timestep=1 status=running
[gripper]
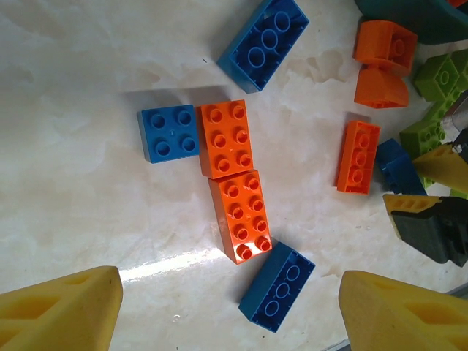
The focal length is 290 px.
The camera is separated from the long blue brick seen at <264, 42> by 19.6 centimetres.
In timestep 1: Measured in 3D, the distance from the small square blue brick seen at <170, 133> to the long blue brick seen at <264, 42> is 9.2 centimetres.
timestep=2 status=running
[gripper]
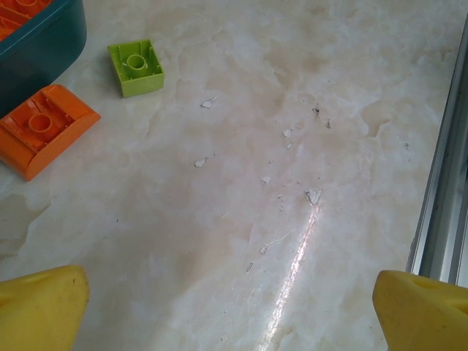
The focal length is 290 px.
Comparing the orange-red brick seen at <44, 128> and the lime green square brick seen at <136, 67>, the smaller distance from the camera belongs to the orange-red brick.
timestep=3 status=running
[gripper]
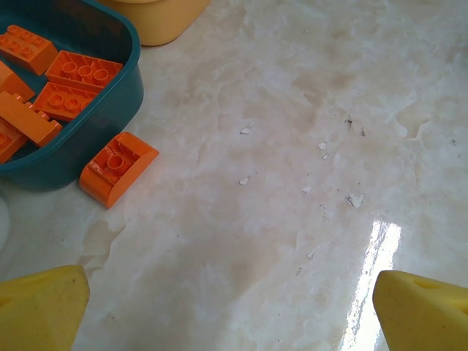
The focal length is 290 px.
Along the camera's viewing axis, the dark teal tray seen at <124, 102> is 22.7 centimetres out.
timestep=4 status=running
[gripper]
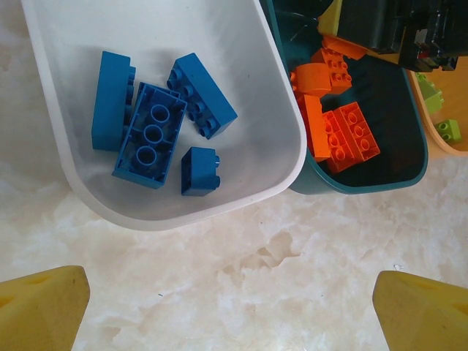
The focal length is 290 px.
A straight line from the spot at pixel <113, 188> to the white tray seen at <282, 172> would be 12.6 centimetres long.
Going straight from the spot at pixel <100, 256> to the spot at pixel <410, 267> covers 33.1 centimetres.
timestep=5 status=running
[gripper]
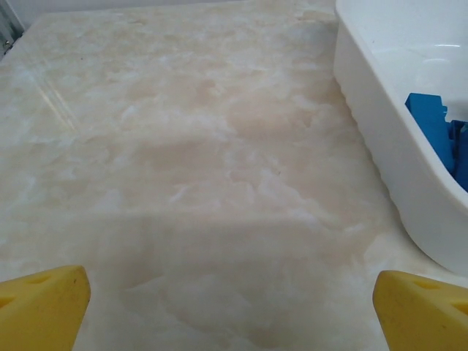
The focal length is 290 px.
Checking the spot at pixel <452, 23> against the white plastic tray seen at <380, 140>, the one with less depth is the white plastic tray seen at <380, 140>.
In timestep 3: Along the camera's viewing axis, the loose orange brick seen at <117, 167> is 22.9 centimetres out.
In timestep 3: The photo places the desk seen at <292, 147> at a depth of 26.5 centimetres.
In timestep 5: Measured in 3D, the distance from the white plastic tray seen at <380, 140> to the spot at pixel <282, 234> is 8.6 centimetres.
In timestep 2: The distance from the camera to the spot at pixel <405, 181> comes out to 26.7 centimetres.
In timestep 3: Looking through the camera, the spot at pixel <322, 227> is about 23.6 centimetres away.
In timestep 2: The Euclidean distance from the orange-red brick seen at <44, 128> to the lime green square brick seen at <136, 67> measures 7.8 centimetres.
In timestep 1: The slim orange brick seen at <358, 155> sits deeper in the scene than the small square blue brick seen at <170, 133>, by 9.0 centimetres.
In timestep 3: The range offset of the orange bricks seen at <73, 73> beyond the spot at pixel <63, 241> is 3.9 centimetres.
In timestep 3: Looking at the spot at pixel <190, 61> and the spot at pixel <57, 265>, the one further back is the spot at pixel <190, 61>.
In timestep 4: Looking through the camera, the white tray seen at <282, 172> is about 21.6 centimetres away.
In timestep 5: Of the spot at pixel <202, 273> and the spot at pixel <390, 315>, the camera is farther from the spot at pixel <202, 273>.
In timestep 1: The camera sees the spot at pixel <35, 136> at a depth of 15.8 centimetres.
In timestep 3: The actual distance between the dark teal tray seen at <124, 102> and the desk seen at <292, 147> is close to 15.0 centimetres.
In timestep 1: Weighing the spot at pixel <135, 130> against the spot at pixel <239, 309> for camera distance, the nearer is the spot at pixel <135, 130>.
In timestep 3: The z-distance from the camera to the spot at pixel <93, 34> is 27.0 centimetres.
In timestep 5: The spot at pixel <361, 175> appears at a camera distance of 20.2 centimetres.
